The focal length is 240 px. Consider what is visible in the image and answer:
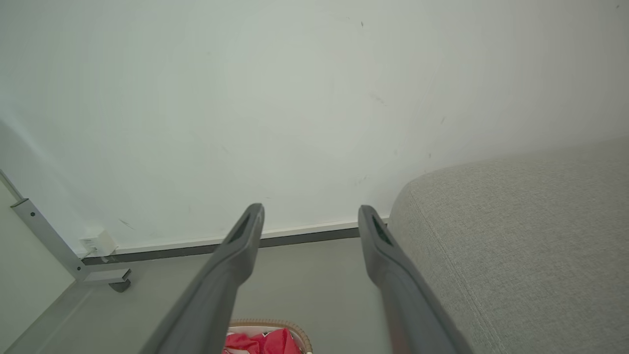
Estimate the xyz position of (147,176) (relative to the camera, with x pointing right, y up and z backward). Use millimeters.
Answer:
(-519, 60, -741)

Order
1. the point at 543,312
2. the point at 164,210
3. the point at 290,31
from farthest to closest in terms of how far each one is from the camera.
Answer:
the point at 164,210, the point at 290,31, the point at 543,312

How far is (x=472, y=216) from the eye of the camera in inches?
11.88

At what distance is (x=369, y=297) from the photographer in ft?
2.028

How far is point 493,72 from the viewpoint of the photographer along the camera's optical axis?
540 mm

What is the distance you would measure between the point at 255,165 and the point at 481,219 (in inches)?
22.50

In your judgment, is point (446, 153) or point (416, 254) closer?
point (416, 254)

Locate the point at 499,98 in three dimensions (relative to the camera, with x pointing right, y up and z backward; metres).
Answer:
(0.458, 0.239, -0.569)

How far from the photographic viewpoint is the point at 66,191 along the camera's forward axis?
0.792 m

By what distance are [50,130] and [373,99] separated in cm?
94.0

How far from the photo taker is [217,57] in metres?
0.562

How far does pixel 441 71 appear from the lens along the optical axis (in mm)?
548

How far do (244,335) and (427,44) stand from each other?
720 millimetres

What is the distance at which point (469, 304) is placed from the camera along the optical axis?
9.18 inches

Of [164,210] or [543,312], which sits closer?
[543,312]

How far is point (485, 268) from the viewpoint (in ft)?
0.803

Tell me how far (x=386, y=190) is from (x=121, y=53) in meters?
0.784

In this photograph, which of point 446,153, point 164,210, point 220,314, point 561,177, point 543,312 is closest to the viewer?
point 220,314

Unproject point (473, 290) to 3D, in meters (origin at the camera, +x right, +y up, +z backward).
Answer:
(0.164, -0.097, -0.238)

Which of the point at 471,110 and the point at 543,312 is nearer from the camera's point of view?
the point at 543,312

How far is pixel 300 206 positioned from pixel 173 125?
0.429m

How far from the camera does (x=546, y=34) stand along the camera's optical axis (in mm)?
488

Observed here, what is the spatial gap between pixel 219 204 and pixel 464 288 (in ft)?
2.342
